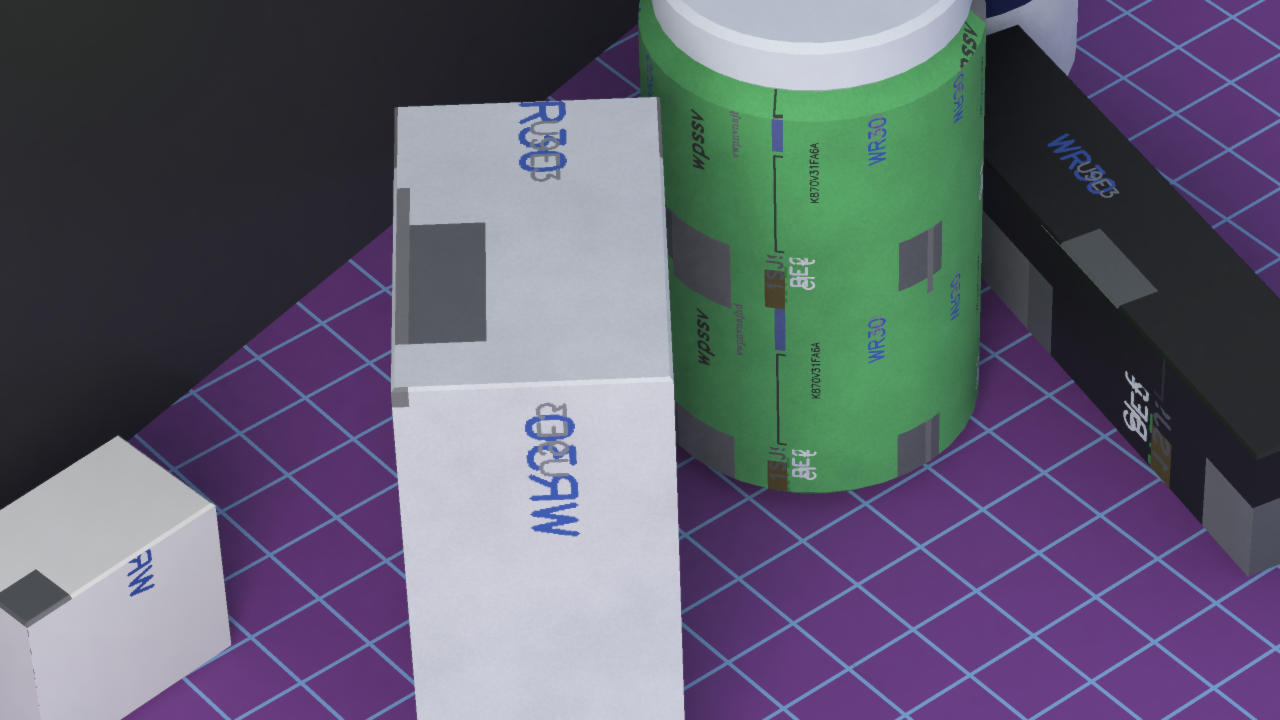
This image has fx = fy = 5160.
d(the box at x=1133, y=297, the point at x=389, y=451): 20 centimetres
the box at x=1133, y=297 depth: 134 centimetres
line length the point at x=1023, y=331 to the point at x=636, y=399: 26 centimetres
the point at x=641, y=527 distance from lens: 118 centimetres
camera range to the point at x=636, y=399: 115 centimetres
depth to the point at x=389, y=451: 136 centimetres
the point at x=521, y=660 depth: 120 centimetres
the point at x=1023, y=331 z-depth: 139 centimetres
